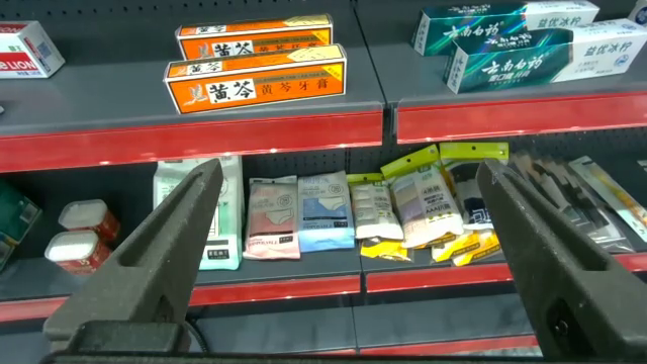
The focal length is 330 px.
Q1. What's the as-the-crow-flies distance from the surface at [21, 267] to the surface at [115, 129]? Use mm.
A1. 618mm.

Q2. Is the surface at [333, 248] nearer than 300mm to the camera or not? True or false?
A2. False.

Q3. Depth of the surface at [115, 129] from the viewer? Use mm.
A3. 357mm.

Q4. From the camera's point of view, is the surface at [492, 107] or the surface at [55, 298] farther away?
A4. The surface at [55, 298].

Q5. So how far is the surface at [492, 107] from the surface at [72, 96]? Use mm.
A5. 486mm.

Q6. How far is it from the surface at [145, 54] over to the surface at [333, 248]? Use mm.
A6. 483mm.

